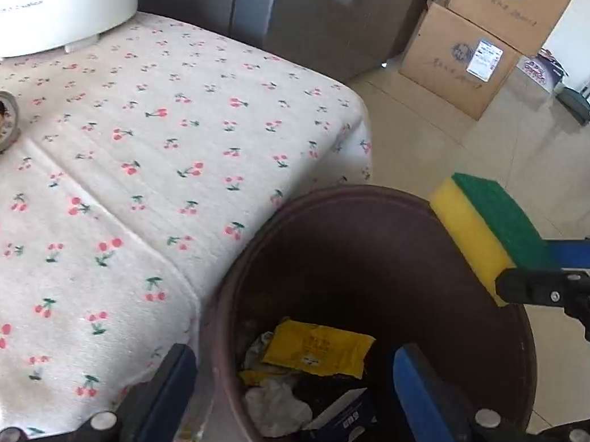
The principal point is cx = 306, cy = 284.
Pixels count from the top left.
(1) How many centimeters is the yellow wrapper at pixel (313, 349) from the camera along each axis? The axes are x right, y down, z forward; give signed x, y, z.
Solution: [2.3, 10.3, 40.6]
